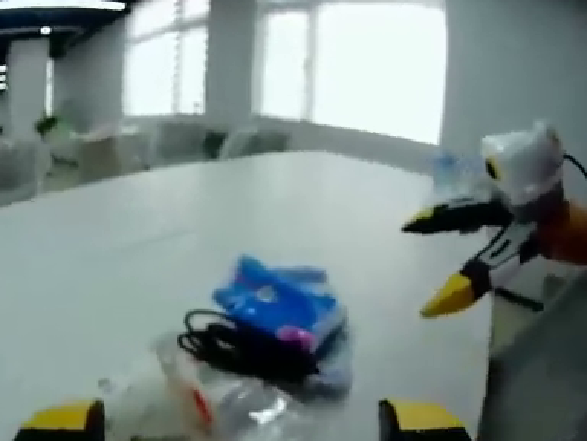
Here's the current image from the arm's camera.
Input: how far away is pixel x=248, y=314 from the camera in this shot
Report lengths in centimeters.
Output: The camera is 33.3 centimeters from pixel x=248, y=314.
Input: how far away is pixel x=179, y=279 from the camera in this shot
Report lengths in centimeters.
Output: The camera is 43.8 centimeters from pixel x=179, y=279.
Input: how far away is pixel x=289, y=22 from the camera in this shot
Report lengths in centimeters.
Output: The camera is 261.0 centimeters from pixel x=289, y=22.
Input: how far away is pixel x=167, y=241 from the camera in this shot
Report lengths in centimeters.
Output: The camera is 55.9 centimeters from pixel x=167, y=241.
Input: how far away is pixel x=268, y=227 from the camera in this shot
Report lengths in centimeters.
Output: The camera is 67.6 centimeters from pixel x=268, y=227.
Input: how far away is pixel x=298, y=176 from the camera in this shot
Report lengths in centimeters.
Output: The camera is 124.7 centimeters from pixel x=298, y=176.
